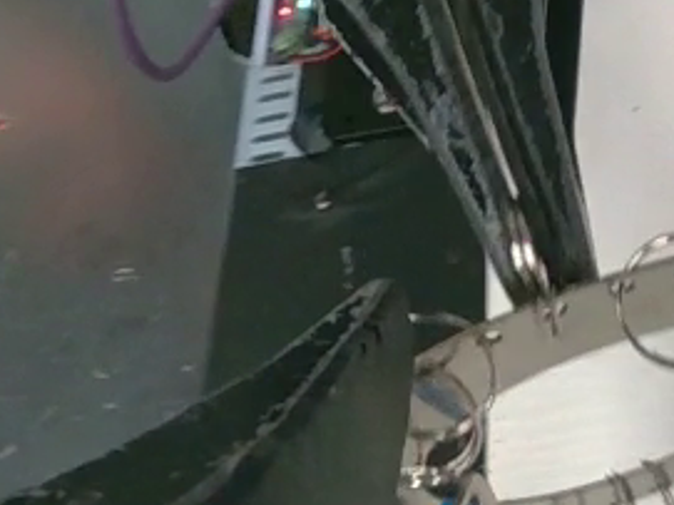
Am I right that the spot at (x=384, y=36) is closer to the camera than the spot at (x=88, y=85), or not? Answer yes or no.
yes
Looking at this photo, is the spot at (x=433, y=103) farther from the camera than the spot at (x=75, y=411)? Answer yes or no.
no
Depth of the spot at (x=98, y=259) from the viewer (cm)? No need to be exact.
Roughly 55 cm from the viewpoint.
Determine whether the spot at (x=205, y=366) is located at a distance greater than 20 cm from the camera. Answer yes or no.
yes
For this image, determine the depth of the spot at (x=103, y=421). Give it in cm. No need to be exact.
The depth is 50 cm.
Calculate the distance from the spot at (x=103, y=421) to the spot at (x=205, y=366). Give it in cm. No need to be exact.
About 5 cm, straight-line.
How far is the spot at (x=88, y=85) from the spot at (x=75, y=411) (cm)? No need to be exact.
Around 18 cm, point to point.
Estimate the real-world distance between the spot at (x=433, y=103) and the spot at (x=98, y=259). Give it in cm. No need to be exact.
Looks like 40 cm.
